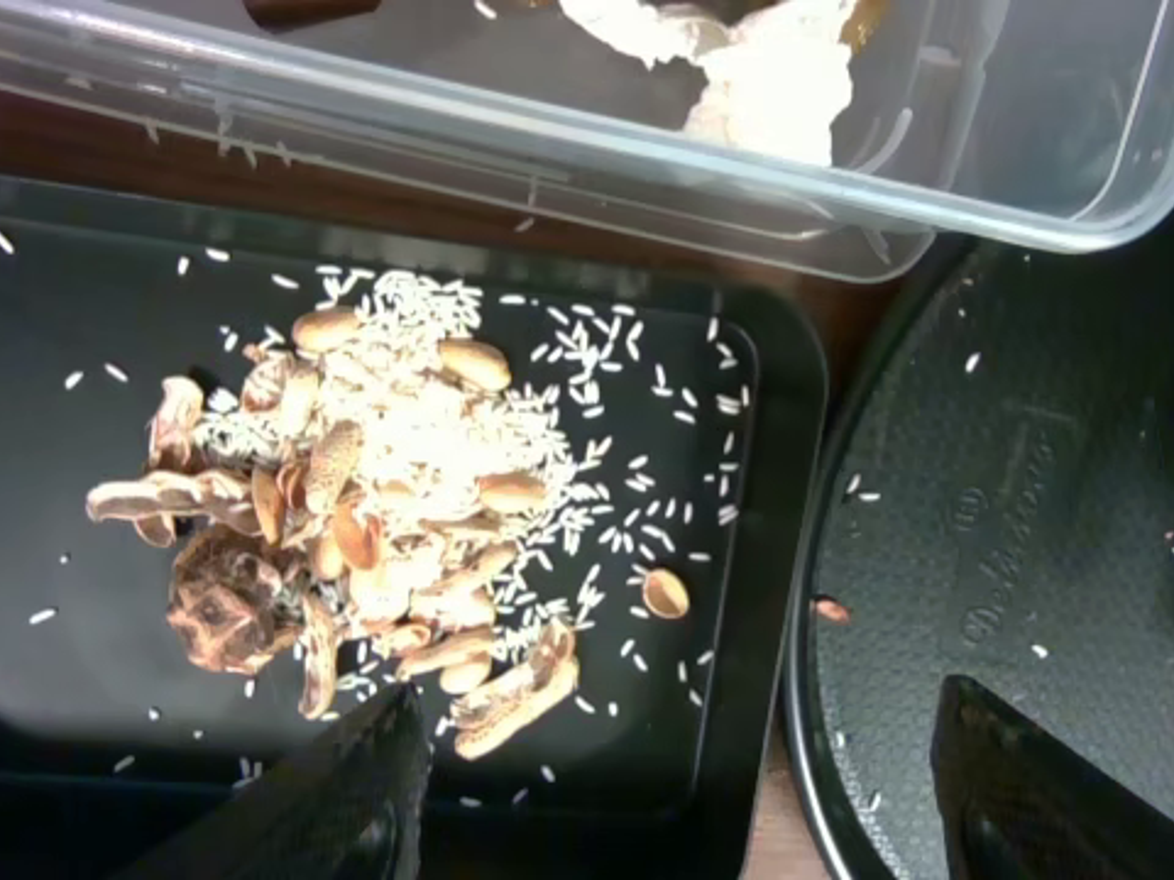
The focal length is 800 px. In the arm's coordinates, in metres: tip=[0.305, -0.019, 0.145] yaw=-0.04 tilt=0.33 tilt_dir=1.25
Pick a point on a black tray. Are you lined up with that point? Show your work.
Black tray: pixel (30, 695)
Spot straight below the gripper: (635, 485)
Gap right in the picture ≈ -0.180 m
Gap up in the picture ≈ -0.061 m
Picture right, in the arm's axes = (cos(yaw), sin(yaw)) = (cos(-0.04), sin(-0.04)) = (0.999, -0.040)
Picture up, in the arm's axes = (-sin(yaw), cos(yaw)) = (0.040, 0.999)
Move = gap right · picture right + gap up · picture up = -0.180 · (0.999, -0.040) + (-0.061) · (0.040, 0.999) = (-0.182, -0.054) m
New position = tip + move = (0.305, -0.019) + (-0.182, -0.054) = (0.123, -0.073) m
Length of the move = √((-0.182)² + (-0.054)²) = 0.190 m
Lined up (within 0.02 m)? 0.190 ≥ 0.02, so no
